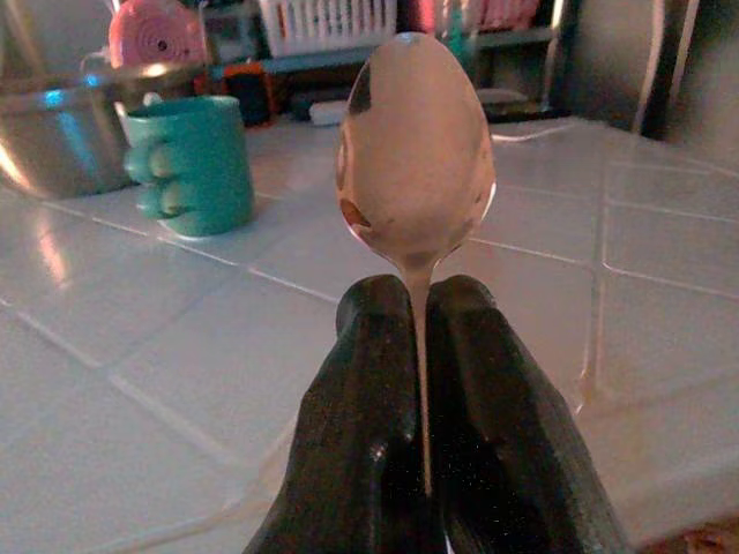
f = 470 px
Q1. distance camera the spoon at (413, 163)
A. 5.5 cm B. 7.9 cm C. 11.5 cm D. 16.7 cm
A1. C. 11.5 cm

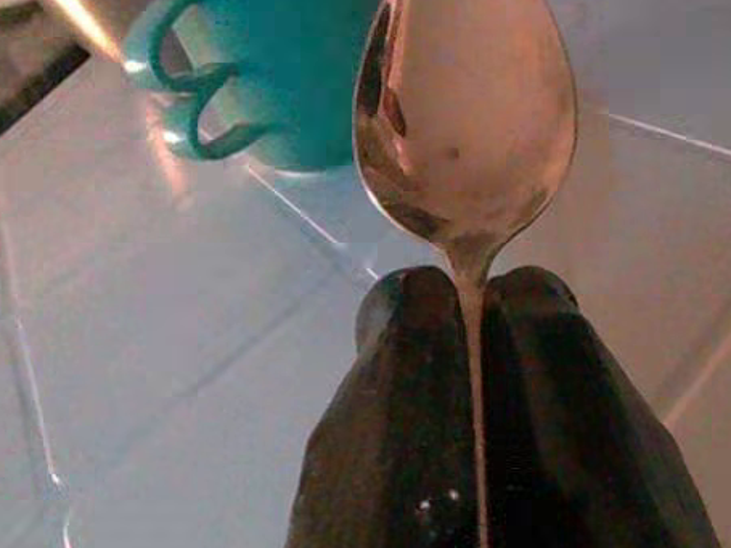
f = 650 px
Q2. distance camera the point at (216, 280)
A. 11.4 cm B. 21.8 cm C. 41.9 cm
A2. B. 21.8 cm

